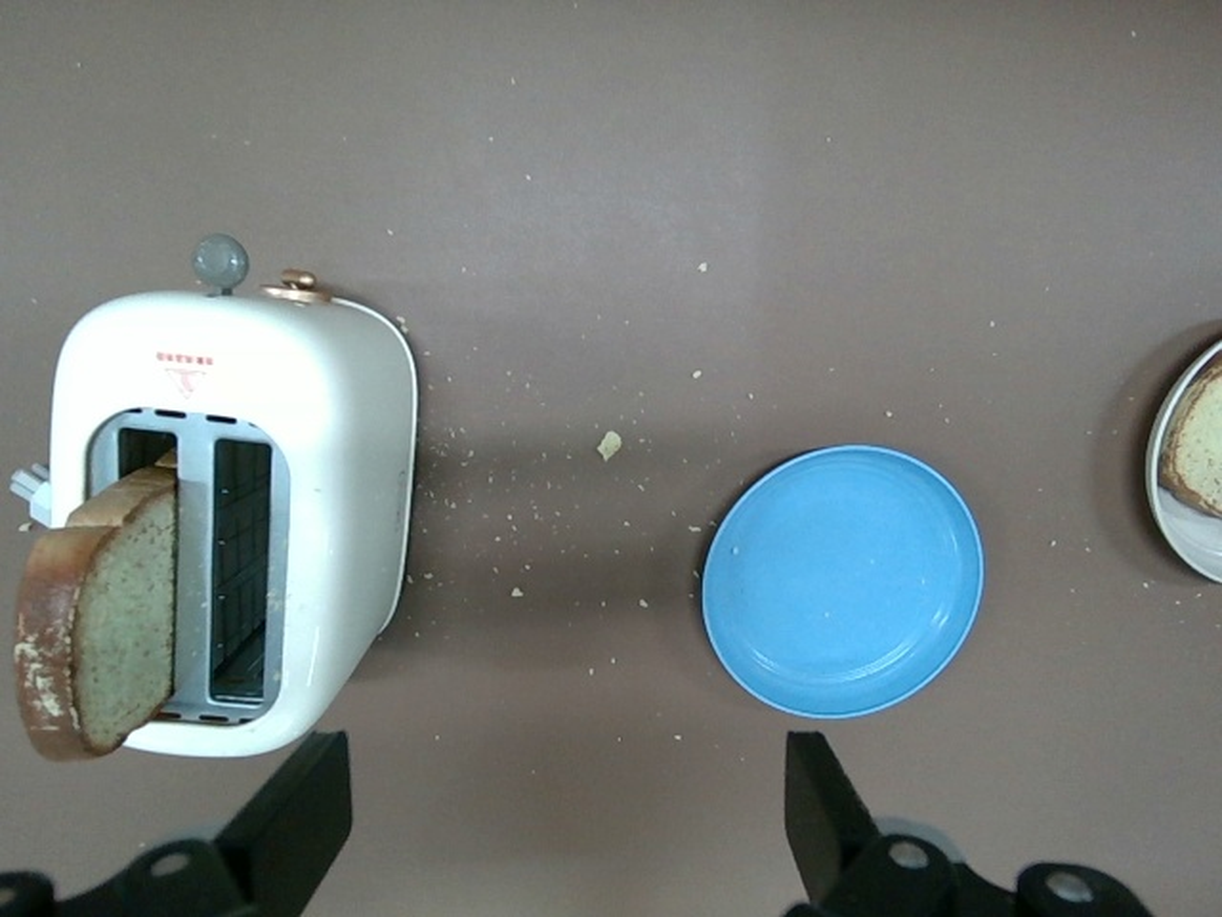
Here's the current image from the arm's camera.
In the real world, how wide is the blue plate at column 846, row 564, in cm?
19.9 centimeters.

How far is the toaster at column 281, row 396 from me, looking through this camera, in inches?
12.8 inches.

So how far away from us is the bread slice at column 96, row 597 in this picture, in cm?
27.9 centimeters.

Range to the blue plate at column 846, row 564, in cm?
52.9 centimeters.

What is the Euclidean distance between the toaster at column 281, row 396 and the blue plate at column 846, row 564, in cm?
38.7 centimeters.

